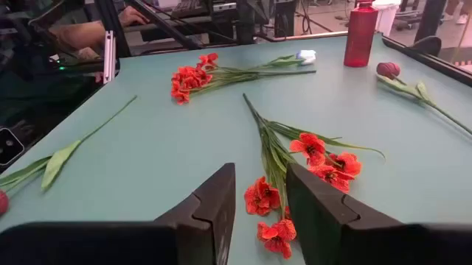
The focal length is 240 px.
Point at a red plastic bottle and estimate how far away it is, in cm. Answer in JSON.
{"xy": [363, 20], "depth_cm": 49.1}
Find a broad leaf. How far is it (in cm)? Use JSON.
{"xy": [61, 155], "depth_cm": 34.8}
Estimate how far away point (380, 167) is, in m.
0.270
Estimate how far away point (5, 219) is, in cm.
26.3
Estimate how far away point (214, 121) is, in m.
0.403
